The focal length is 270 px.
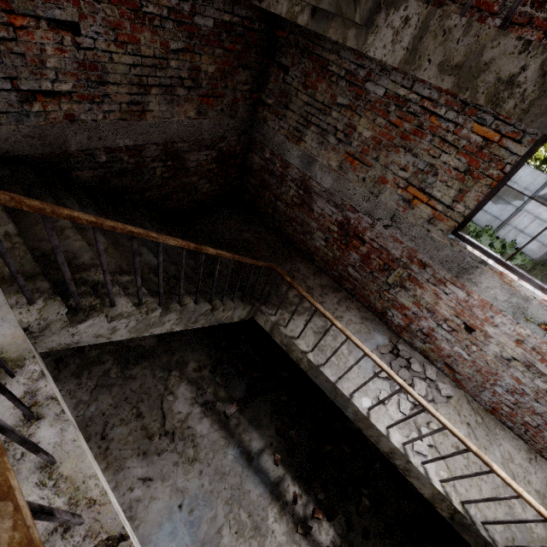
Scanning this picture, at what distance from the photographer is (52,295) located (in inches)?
65.8

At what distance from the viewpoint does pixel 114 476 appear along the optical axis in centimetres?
380

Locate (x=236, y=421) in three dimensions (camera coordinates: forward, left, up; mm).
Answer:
(4680, 636, -2537)

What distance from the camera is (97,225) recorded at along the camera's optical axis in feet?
5.01

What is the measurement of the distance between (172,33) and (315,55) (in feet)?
6.10

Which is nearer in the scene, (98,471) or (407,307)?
(98,471)

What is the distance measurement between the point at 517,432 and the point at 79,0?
7.20 metres

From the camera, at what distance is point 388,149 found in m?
3.58

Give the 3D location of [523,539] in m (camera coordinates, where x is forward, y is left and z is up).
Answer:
(3.02, -2.76, -2.94)

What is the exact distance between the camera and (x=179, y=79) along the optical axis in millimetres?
3562

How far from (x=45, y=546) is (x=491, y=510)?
4308mm

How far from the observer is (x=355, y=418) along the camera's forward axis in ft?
12.0

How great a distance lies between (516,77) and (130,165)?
4.11 meters

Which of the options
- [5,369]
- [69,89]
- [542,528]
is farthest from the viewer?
[542,528]

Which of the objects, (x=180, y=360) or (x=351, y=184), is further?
(x=180, y=360)

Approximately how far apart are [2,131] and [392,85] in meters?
4.24

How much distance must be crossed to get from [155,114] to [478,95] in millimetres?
3587

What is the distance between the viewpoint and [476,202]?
317 cm

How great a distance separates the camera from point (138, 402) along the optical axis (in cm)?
447

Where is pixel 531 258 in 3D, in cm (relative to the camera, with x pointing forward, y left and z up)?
(1565, -1474, 86)

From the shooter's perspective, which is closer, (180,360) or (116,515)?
(116,515)

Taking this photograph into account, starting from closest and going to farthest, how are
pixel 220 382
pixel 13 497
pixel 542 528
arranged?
pixel 13 497, pixel 542 528, pixel 220 382

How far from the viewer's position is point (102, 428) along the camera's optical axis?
4121 mm
